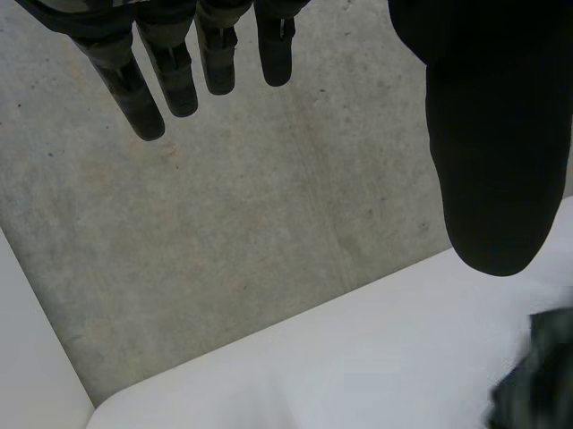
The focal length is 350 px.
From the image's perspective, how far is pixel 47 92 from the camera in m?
0.61

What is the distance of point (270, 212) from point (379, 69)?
375mm

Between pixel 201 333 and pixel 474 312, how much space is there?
20.29 inches

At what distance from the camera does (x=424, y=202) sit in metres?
0.79

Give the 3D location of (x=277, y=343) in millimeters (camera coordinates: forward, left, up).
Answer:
(678, 20, -244)

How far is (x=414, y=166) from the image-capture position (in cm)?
77.5

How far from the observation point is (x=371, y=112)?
0.74 meters

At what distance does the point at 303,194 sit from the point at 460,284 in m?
0.35

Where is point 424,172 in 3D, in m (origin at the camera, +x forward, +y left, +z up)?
(0.782, -0.307, 0.102)

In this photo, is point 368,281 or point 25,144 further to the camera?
point 368,281

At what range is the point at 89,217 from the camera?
25.64 inches

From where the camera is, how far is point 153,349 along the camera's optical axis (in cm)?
70.6

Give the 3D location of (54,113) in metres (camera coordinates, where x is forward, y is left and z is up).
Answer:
(0.618, 0.414, 0.186)

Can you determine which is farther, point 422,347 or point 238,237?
point 238,237

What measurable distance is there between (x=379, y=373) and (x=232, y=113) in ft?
1.71

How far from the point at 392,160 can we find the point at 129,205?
1.791ft

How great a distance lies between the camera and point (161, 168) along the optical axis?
66.6 cm

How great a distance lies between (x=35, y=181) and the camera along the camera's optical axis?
24.64 inches

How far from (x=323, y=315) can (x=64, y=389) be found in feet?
1.61

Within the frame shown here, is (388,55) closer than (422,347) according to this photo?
No

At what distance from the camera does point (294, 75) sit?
0.70 metres
